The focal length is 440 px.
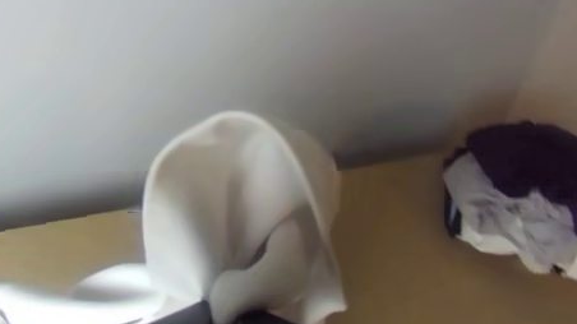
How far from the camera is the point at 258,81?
2.260 feet

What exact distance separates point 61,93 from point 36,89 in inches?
1.46

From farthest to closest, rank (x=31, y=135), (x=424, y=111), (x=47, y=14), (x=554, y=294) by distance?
(x=424, y=111)
(x=554, y=294)
(x=31, y=135)
(x=47, y=14)

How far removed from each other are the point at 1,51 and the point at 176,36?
0.236 meters

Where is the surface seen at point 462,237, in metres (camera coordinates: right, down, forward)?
(0.284, 0.116, 0.665)

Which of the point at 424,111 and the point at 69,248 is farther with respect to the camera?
the point at 424,111

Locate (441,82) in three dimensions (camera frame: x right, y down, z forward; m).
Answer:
(0.336, -0.176, 0.913)

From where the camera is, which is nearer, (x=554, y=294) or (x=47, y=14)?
(x=47, y=14)

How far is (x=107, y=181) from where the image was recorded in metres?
0.674

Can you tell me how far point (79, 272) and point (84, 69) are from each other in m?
0.268

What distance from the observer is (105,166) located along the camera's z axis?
65.3 centimetres

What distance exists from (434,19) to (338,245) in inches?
18.44

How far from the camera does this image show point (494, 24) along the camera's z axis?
0.875 m

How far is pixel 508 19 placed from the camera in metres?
0.884

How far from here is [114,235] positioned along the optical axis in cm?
54.5

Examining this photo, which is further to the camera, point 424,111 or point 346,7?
point 424,111

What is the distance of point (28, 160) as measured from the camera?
57.3cm

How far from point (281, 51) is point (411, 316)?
43.3cm

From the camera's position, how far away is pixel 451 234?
689 millimetres

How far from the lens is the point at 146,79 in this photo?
59.1 cm

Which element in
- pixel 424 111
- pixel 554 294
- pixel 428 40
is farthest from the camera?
pixel 424 111

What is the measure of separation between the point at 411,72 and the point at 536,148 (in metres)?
0.320

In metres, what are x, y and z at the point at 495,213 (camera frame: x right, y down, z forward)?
(0.322, 0.072, 0.621)
